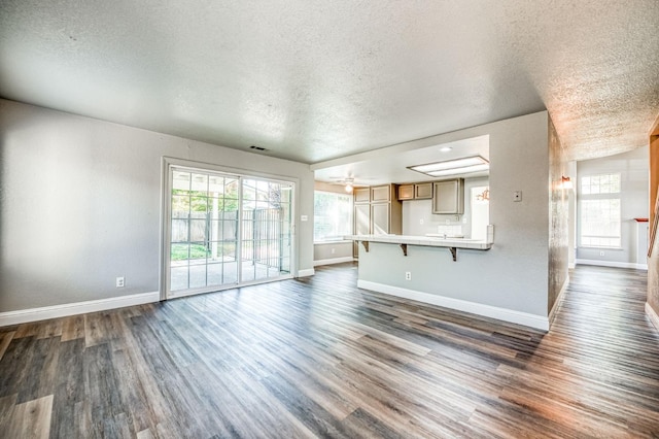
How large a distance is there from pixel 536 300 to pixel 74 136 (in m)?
5.95

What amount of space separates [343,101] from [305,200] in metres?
3.27

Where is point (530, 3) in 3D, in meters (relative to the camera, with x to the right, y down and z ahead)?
(1.17, -1.25, 1.61)

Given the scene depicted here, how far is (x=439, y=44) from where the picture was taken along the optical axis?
79.1 inches

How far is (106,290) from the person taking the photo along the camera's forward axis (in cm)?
375

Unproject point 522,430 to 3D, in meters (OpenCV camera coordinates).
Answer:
(1.11, 1.21, 1.60)

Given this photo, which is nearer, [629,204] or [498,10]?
[498,10]

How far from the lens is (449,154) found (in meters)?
4.50

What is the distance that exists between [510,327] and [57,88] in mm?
5456

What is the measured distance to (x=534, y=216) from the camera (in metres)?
3.21

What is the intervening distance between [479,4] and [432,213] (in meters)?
6.04

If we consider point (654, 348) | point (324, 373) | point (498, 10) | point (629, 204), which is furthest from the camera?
point (629, 204)

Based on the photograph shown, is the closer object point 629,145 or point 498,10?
point 498,10

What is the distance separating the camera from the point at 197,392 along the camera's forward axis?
195cm

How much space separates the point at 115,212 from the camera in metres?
3.82

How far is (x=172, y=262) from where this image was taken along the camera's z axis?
171 inches

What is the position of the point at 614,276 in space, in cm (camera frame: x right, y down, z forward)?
(624, 125, 609)

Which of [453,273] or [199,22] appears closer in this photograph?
[199,22]

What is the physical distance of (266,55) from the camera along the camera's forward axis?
2170 millimetres

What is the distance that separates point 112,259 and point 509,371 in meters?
4.72

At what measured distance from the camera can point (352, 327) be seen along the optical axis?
315cm

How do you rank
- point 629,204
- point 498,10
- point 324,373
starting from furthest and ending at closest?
point 629,204, point 324,373, point 498,10

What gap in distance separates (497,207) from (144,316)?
15.2ft
